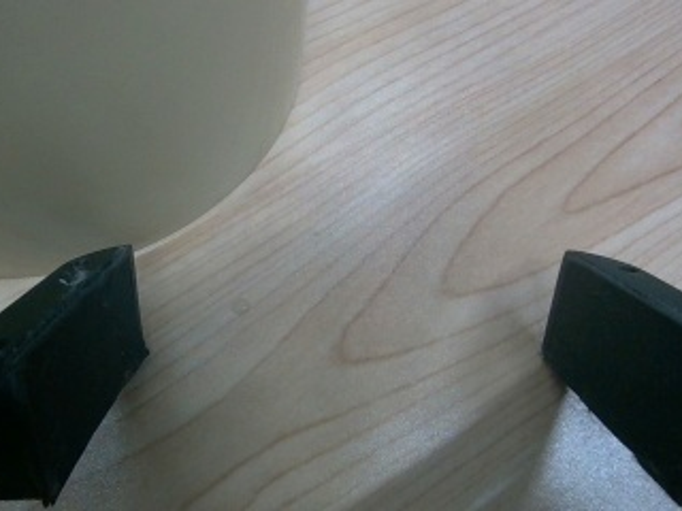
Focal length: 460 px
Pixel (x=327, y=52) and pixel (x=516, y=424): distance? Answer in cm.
Around 11.0 cm.
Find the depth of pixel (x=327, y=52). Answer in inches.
The camera is 5.4 in from pixel (x=327, y=52).
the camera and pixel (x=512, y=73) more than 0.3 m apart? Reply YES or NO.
NO
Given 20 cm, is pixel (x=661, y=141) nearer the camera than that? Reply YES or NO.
YES
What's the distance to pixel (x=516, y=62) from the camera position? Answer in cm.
Around 13.9 cm.
